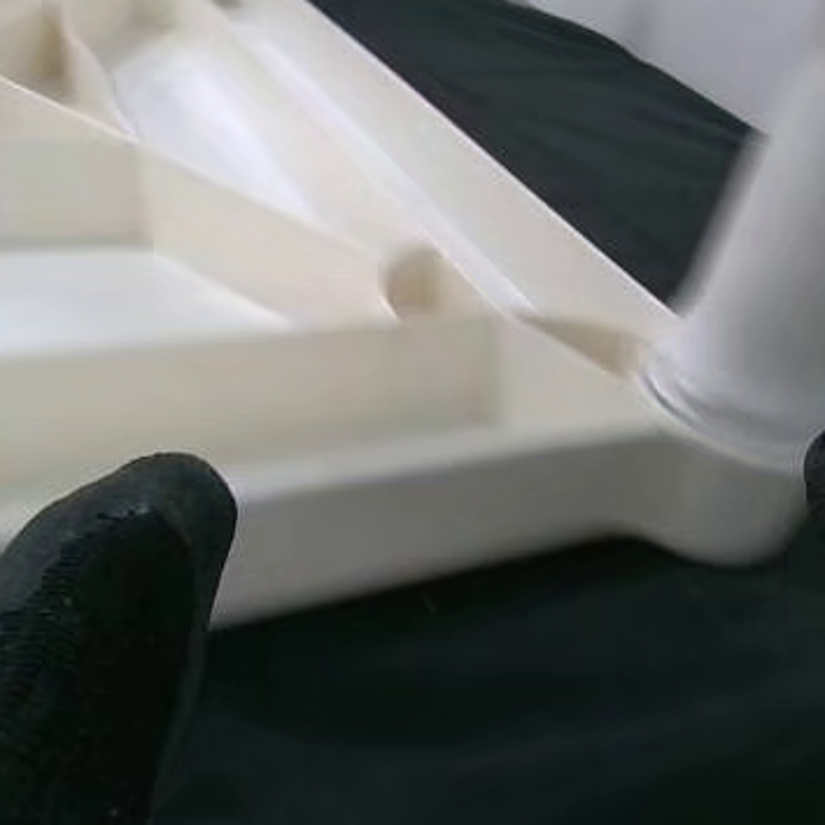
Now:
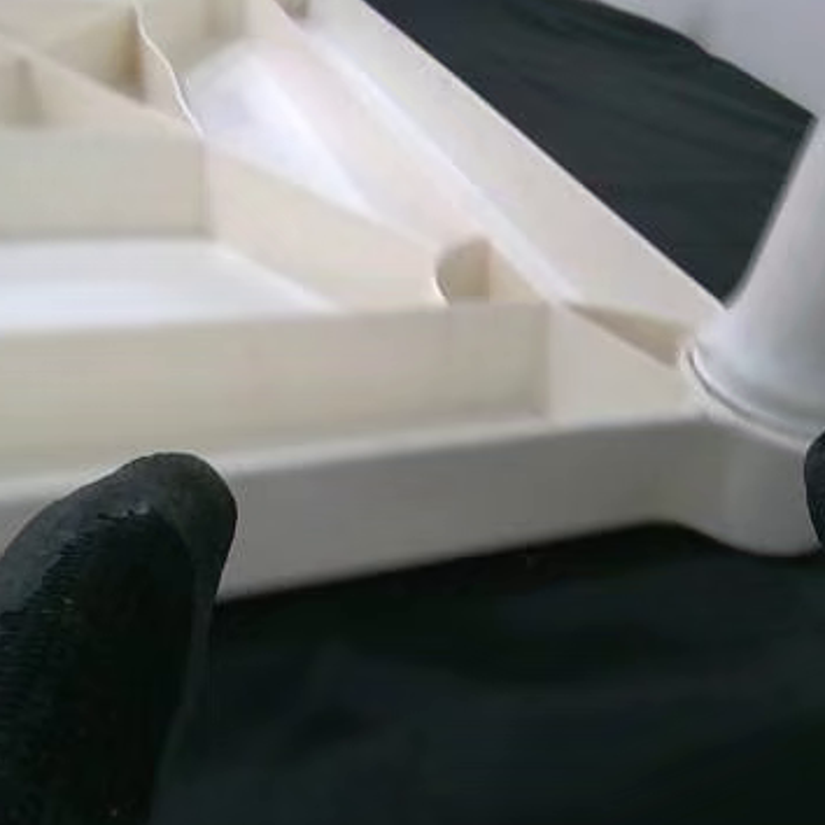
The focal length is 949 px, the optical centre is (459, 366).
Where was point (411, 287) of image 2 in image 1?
[357, 298]
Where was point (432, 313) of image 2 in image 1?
[381, 326]
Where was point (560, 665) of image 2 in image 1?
[525, 687]
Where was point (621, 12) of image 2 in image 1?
[551, 16]
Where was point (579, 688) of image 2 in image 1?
[545, 710]
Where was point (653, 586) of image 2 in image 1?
[613, 601]
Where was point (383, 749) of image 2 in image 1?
[349, 784]
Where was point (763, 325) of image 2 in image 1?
[718, 331]
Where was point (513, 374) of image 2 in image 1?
[466, 387]
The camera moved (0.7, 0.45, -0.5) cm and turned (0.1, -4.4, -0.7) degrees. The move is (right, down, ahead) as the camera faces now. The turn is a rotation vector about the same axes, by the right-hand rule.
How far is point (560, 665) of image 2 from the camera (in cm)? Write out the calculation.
Match in image 1: (525, 687)
Lens distortion: small
With the camera's turn undone = (525, 687) rotated by (-0.1, 4.4, 0.7) degrees = (595, 693)
Parallax in x = 595 − 560 = 35 px
Pixels from centre = 595 − 459 = 136 px
Depth = (focal length × move right − pixels from centre × move ahead) ÷ parallax = (949 × 0.7 − 136 × (-0.5)) ÷ 35 = (664.3 − (-68)) ÷ 35 = 732.3 ÷ 35 = 20.9 cm
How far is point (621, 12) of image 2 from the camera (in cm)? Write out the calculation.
Match in image 1: (551, 16)
Lens distortion: small
With the camera's turn undone = (551, 16) rotated by (-0.1, 4.4, 0.7) degrees = (630, 16)
Parallax in x = 630 − 621 = 9 px, too small to triangulate
Depth ≈ 88.0 cm
